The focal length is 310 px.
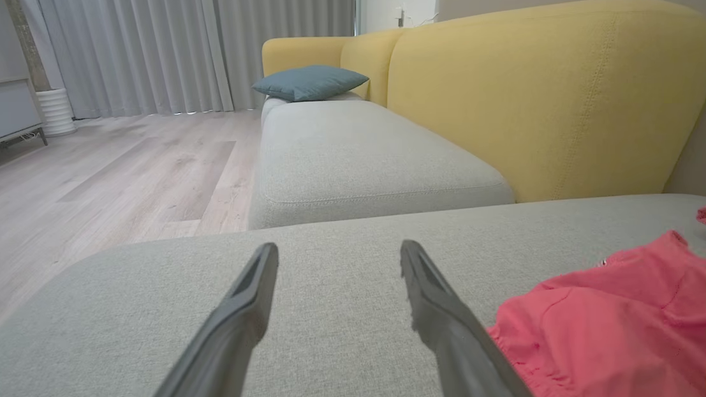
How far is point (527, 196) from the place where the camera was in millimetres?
710

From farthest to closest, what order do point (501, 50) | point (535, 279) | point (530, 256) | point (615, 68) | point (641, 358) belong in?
1. point (501, 50)
2. point (615, 68)
3. point (530, 256)
4. point (535, 279)
5. point (641, 358)

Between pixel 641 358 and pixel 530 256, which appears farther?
pixel 530 256

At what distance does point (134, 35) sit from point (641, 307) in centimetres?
405.6

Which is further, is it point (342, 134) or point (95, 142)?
point (95, 142)

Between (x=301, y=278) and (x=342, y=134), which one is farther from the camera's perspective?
(x=342, y=134)

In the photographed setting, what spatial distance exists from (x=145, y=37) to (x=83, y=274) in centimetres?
365.6

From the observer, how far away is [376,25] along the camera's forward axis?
2.702m

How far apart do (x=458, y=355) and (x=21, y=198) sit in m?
2.085

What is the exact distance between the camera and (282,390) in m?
0.200

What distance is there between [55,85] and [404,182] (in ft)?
12.802

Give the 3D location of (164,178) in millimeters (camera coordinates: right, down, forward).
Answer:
(-1003, -109, 1616)

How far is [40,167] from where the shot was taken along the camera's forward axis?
1773mm

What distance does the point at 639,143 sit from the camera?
24.13 inches

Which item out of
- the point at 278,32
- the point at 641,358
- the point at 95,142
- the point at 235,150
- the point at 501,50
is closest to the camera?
the point at 641,358

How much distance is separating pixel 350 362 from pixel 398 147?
0.622 meters

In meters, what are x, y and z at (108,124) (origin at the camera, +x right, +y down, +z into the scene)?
(-2.385, -0.726, 2.927)

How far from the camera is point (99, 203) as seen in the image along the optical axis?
1.320 m

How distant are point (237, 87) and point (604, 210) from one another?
142.58 inches

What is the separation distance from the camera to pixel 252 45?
333.1 centimetres

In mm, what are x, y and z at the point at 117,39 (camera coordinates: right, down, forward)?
(-2336, -1586, 3017)

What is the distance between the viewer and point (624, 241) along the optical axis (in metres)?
0.368

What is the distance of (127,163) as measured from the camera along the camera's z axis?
6.010ft
